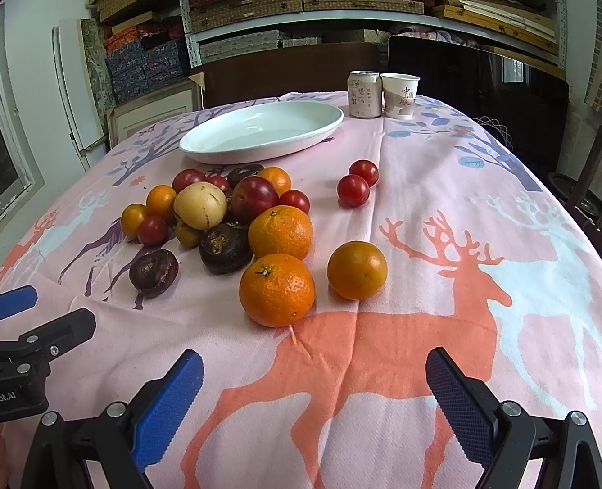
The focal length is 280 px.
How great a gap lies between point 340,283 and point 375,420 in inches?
3.21

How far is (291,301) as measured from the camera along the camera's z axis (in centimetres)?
15.1

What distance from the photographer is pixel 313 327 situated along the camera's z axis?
6.40 inches

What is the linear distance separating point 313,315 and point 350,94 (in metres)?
0.45

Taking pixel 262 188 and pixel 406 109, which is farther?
pixel 406 109

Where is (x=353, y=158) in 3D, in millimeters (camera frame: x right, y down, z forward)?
(65, -110, 337)

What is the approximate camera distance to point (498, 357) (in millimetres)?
125

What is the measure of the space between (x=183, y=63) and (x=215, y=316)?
4.996 ft

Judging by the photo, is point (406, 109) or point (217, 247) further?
point (406, 109)

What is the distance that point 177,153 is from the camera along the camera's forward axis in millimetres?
443

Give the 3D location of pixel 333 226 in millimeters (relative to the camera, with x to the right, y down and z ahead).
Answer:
(28, -15, 236)

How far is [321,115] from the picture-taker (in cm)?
43.9

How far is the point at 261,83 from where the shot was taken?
3.747 feet

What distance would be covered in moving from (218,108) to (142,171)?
33.6 cm

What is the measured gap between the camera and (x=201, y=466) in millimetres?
100

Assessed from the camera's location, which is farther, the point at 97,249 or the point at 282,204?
the point at 97,249

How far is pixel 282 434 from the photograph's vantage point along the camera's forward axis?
113 millimetres

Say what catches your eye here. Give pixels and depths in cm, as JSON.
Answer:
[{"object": "paper cup", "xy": [399, 96], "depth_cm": 42.6}, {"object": "can", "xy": [365, 94], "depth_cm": 44.3}, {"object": "pink deer tablecloth", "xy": [404, 335], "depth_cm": 15.0}]
